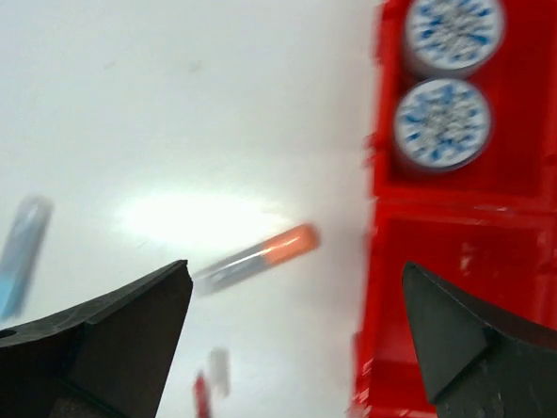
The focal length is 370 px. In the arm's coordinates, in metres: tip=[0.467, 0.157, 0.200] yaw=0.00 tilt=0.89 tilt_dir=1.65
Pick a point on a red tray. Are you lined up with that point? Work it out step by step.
Red tray: at (506, 226)
Going straight down, the gripper lands at: (324, 247)
Offset right in the image ≈ 0.123 m
Offset up in the image ≈ 0.018 m
Image right, in the arm's axes = (cos(yaw), sin(yaw)) = (cos(0.00), sin(0.00)) = (1.000, 0.000)
Image up, in the arm's axes = (-sin(yaw), cos(yaw)) = (0.000, 1.000)
Move = offset right × image right + offset up × image up = 0.123 × (1.000, 0.000) + 0.018 × (0.000, 1.000) = (0.123, 0.018) m
Target = tip + move = (0.467, 0.157) + (0.123, 0.018) = (0.590, 0.175) m
Distance to move = √(0.123² + 0.018²) = 0.124 m
Lined up (within 0.02 m)? 0.124 ≥ 0.02, so no
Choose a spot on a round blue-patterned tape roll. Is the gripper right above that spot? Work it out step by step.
Round blue-patterned tape roll: at (444, 117)
Going straight down, the gripper lands at: (324, 247)
Offset right in the image ≈ 0.085 m
Offset up in the image ≈ 0.091 m
Image right, in the arm's axes = (cos(yaw), sin(yaw)) = (cos(0.00), sin(0.00)) = (1.000, 0.000)
Image up, in the arm's axes = (-sin(yaw), cos(yaw)) = (0.000, 1.000)
Move = offset right × image right + offset up × image up = 0.085 × (1.000, 0.000) + 0.091 × (0.000, 1.000) = (0.085, 0.091) m
Target = tip + move = (0.467, 0.157) + (0.085, 0.091) = (0.552, 0.248) m
Distance to move = √(0.085² + 0.091²) = 0.125 m
Lined up (within 0.02 m)? 0.125 ≥ 0.02, so no
